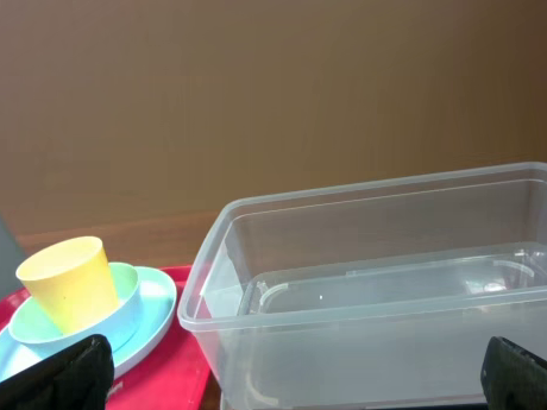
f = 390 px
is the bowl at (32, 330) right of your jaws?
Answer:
nope
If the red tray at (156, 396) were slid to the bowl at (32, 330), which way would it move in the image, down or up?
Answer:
up
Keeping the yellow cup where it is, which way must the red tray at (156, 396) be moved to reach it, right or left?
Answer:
left
